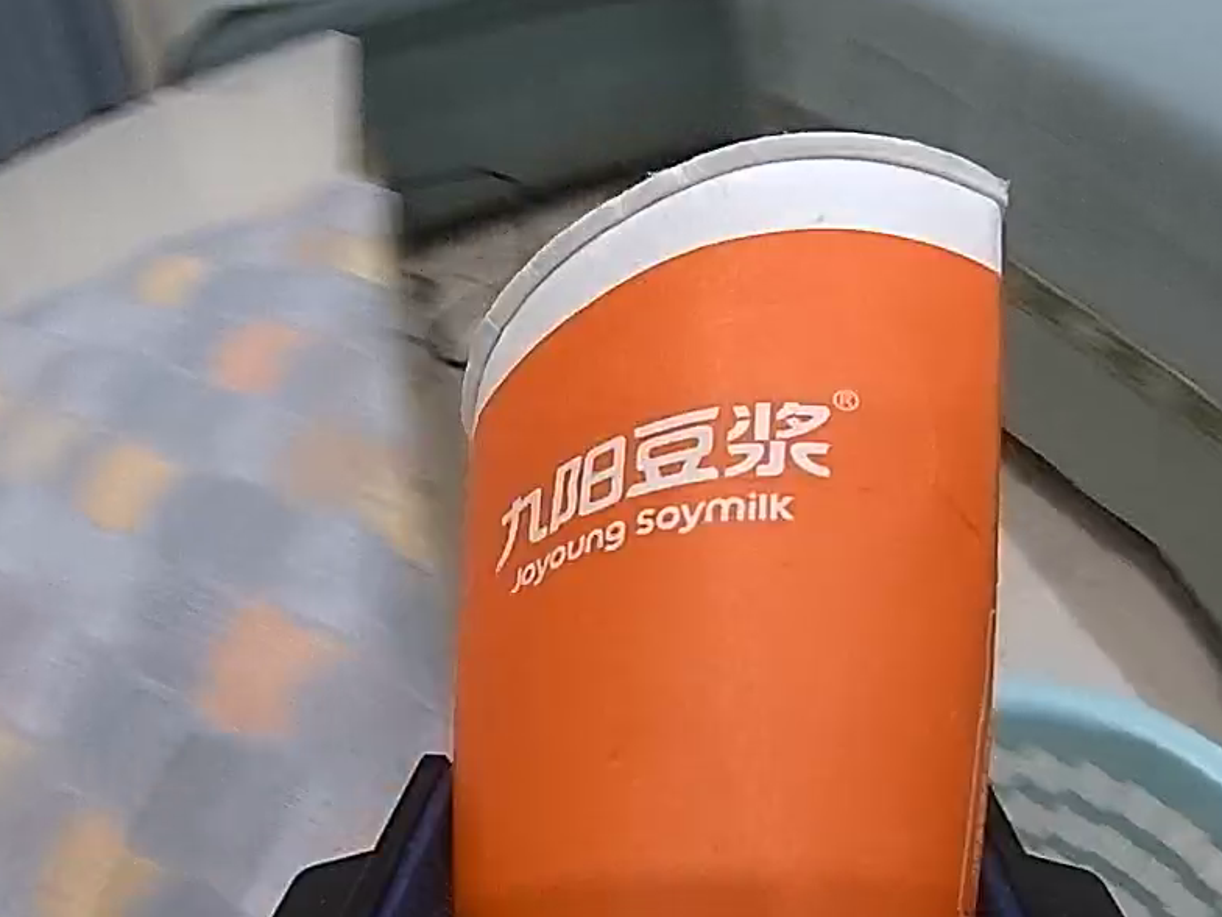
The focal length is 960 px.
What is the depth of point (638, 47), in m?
1.174
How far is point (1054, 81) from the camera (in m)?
0.618
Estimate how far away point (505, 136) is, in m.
1.202
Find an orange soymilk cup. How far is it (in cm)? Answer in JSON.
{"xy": [738, 390], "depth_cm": 9.6}
